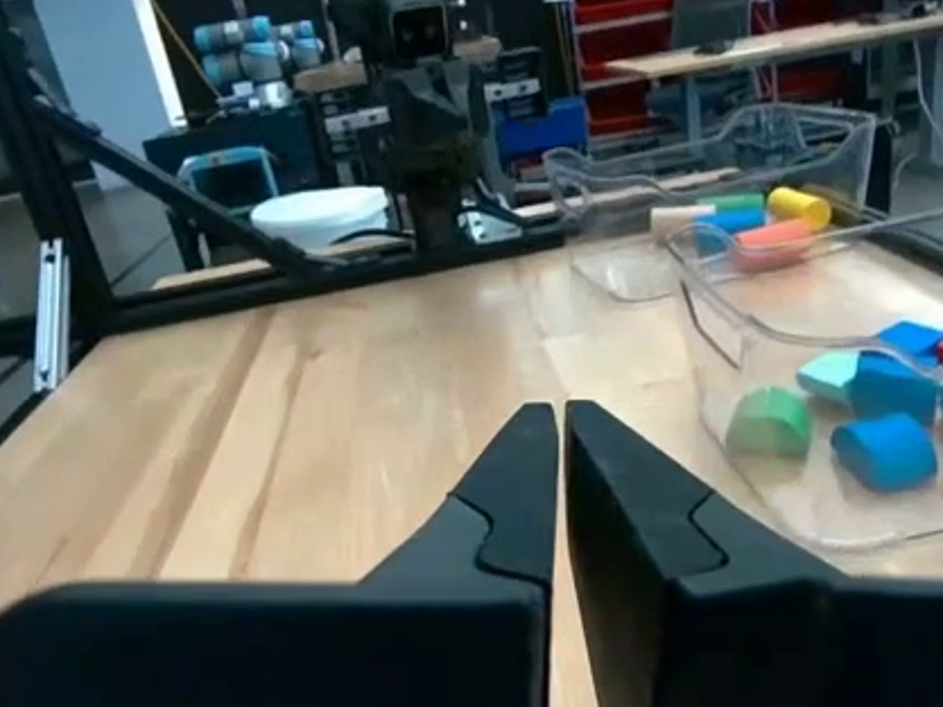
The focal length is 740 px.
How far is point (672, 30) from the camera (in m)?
3.64
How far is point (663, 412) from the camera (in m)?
0.44
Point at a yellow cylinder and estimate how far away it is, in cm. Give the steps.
Position in the image: (790, 202)
Edge pixels: (770, 198), (828, 217)
Size in pixels = sqrt((828 - 770)**2 + (217 - 198)**2) = 61 px
Real size ~ 5.5 cm
Depth = focal length * real size / size in pixels = 740 * 5.5 / 61 = 66.7 cm
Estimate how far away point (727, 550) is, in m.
0.06
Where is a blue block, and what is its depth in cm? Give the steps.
Position in the image: (880, 446)
Edge pixels: (875, 419), (894, 492)
Size in pixels = sqrt((894 - 875)**2 + (492 - 419)**2) = 75 px
Real size ~ 3.4 cm
Depth = focal length * real size / size in pixels = 740 * 3.4 / 75 = 33.5 cm
